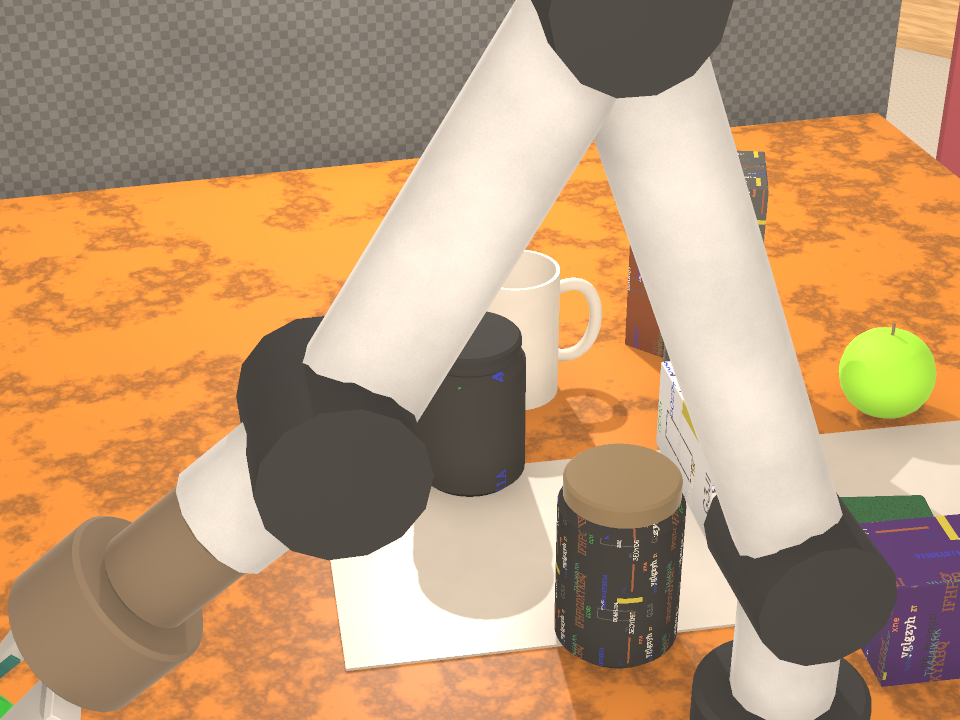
Query: Depth to the jar seen at (479,414), please. [mm] A rough figure will do.
Result: The camera sees the jar seen at (479,414) at a depth of 1093 millimeters.
Query: How far from the camera would you say point (652,410) is? [mm] A rough figure will do.
Result: The distance between the lens and point (652,410) is 1238 millimeters.
Query: Between point (939,304) and point (614,652), which is at greater depth?
Result: Seen from the camera, of point (939,304) and point (614,652) the further one is point (939,304).
Query: Could you estimate how far point (956,505) is from the camera? [mm] A rough figure will do.
Result: The distance between the lens and point (956,505) is 1123 millimeters.
Query: How far is point (111,715) from where the picture was taken? [mm] A rough figure will do.
Result: Point (111,715) is at a depth of 944 millimeters.
